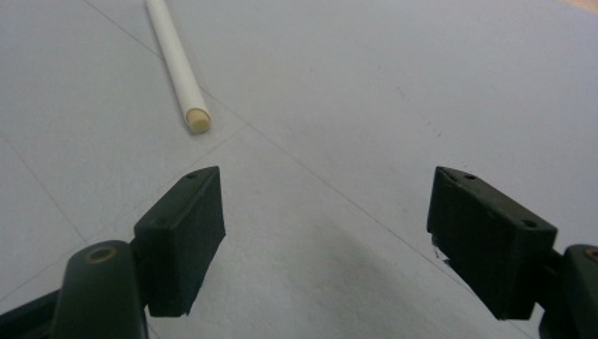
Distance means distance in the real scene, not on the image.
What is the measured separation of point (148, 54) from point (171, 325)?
16.5cm

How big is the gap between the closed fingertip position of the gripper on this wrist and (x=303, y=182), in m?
0.039

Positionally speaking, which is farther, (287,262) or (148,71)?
(148,71)

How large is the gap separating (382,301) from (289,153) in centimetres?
8.2

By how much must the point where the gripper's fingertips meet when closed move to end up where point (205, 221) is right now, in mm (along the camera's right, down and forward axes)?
(-34, 8, -29)

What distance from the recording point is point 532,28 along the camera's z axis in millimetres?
249

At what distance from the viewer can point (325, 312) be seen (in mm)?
118

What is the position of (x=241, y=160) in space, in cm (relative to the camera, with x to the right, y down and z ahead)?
(-2.9, -0.4, 15.6)

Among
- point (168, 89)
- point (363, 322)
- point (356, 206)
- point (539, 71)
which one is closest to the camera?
point (363, 322)

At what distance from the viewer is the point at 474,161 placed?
166 mm

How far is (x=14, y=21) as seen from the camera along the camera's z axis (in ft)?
0.681

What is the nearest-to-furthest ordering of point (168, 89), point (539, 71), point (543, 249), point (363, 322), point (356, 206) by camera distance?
point (543, 249) → point (363, 322) → point (356, 206) → point (168, 89) → point (539, 71)

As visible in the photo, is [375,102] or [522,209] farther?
[375,102]

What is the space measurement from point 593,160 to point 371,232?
14.2cm

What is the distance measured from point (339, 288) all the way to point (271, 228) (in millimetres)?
38

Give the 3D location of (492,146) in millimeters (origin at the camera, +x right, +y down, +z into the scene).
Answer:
(111, -13, 173)

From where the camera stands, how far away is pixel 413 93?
194 millimetres

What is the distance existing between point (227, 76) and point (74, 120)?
8.7 centimetres

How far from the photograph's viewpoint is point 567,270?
0.061 meters

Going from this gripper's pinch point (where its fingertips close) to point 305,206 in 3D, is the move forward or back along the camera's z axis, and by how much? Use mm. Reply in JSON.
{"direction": "forward", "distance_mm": 31}

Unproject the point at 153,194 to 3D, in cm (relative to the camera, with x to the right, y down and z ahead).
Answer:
(-6.7, 1.2, 14.2)

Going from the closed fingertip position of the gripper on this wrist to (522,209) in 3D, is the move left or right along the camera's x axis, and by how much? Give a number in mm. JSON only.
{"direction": "right", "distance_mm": 43}

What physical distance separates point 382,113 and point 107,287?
162 mm

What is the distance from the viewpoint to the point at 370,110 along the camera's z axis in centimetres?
18.2

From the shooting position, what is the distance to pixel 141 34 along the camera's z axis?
0.209 meters

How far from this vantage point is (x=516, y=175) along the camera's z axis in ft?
0.533

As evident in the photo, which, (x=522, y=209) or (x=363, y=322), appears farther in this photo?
(x=363, y=322)
